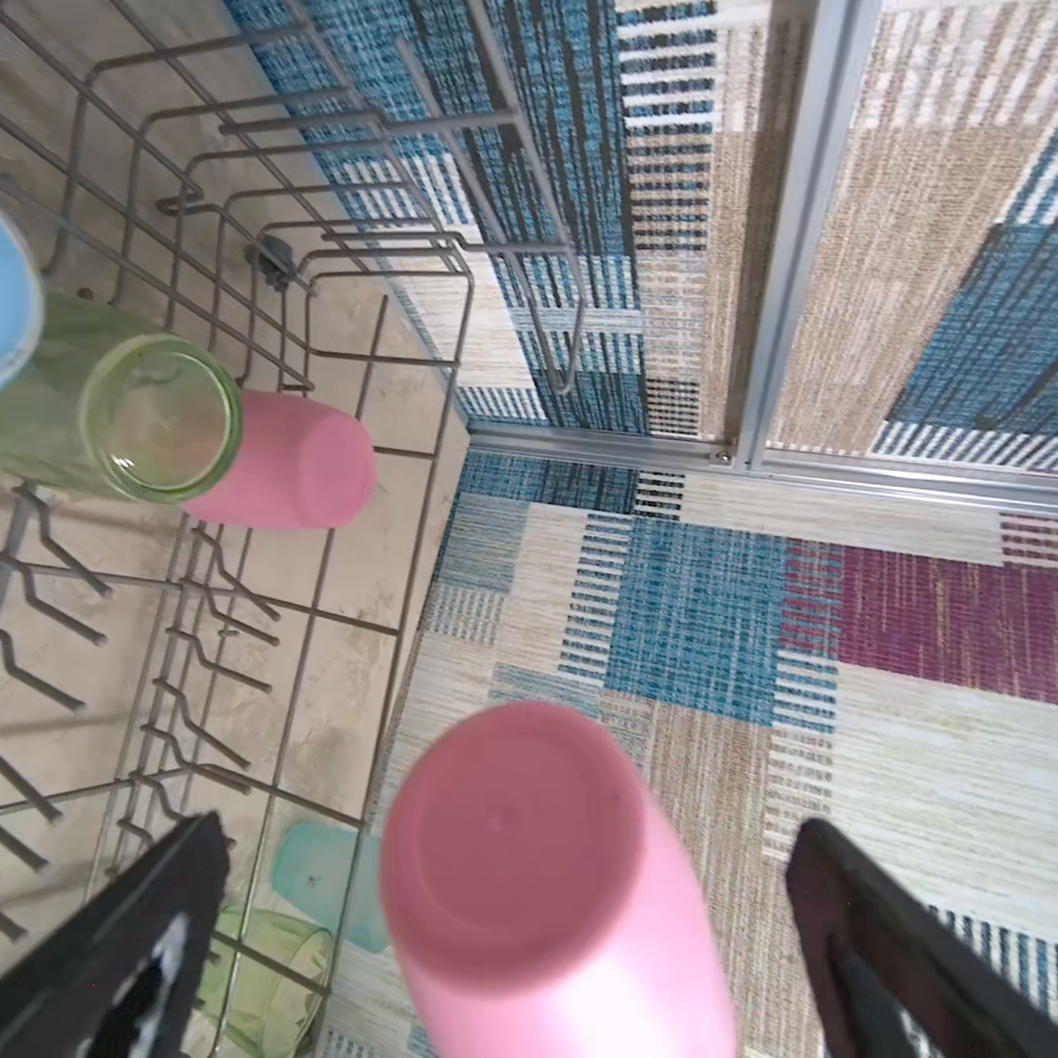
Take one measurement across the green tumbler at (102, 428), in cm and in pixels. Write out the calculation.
Real span ≈ 7.1 cm
Opposite edges: (70, 493), (154, 326)
Span in the image = √((154 − 70)² + (493 − 326)²) = 187 px
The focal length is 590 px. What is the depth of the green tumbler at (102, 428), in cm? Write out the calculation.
Depth = focal length × real span / span in the image = 590 × 7.1 / 187 = 22.4 cm
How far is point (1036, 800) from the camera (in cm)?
57.5
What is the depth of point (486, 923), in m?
0.112
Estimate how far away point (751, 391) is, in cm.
60.4
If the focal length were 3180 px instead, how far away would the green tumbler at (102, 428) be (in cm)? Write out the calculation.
Depth = focal length × real span / span in the image = 3180 × 7.1 / 187 = 120.7 cm
